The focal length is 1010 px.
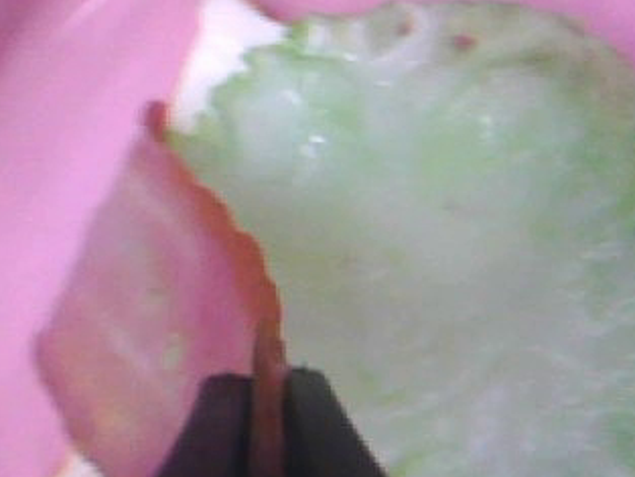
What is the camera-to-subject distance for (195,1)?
20.0 cm

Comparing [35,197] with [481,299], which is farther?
[35,197]

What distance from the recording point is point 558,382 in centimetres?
18.3

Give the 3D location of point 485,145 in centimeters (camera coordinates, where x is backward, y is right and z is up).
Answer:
(-18.1, 3.0, 1.7)

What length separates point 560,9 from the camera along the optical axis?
0.655 feet

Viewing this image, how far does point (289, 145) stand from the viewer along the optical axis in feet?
0.595

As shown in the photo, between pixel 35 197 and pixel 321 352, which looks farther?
pixel 35 197

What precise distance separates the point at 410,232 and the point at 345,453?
8.6 cm

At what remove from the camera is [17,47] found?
0.195m

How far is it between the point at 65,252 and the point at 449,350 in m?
0.079

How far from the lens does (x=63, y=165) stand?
202 millimetres

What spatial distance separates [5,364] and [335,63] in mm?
90

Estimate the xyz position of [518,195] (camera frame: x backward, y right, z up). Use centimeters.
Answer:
(-18.1, 3.5, 0.8)

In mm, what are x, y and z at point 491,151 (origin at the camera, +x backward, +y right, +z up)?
(-181, 31, 16)

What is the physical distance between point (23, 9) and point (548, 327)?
11.4cm

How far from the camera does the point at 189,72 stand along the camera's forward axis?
0.186 metres

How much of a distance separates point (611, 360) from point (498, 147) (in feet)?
0.138

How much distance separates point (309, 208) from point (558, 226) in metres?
0.044

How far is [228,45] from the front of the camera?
18.5 cm

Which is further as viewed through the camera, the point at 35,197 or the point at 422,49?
the point at 35,197

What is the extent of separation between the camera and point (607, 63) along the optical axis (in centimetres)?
18.2
